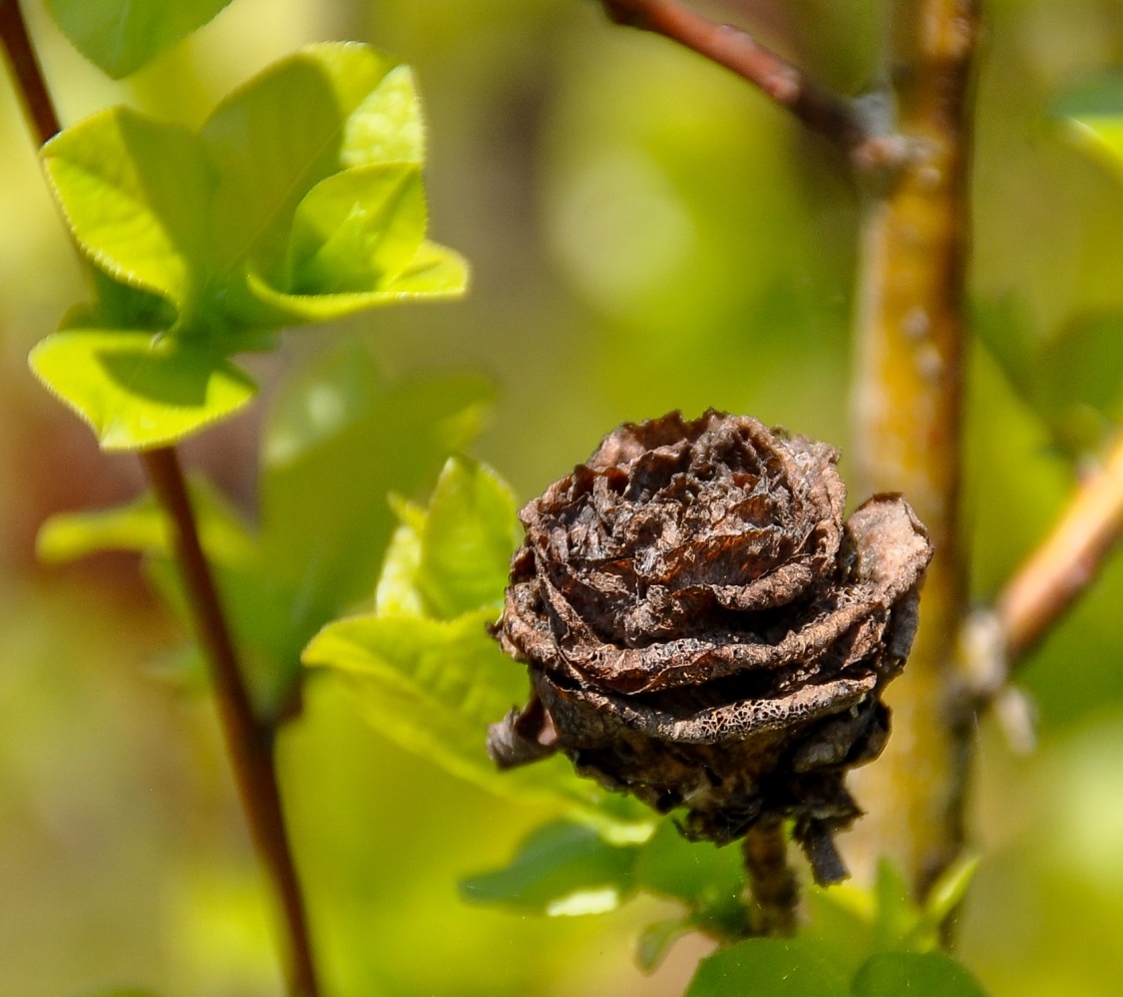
Along the viewing direction, how far away is point column 932, row 90? Tell me briefly. Depth: 13.2 cm.
Quick one: point column 600, row 817 nearer the lens than point column 555, row 684? no
Estimate the camera's range to the bright yellow-green leaf located at column 440, row 694. Tell me briefly. 11.7 cm or so.
What's the distance from my viewpoint to the brown woody stem located at column 770, row 880? Tell me briefly. Its depth is about 10.9 cm.
Please report the distance between the lens and point column 945, row 414. Tell me briefly. 13.7 cm from the camera.
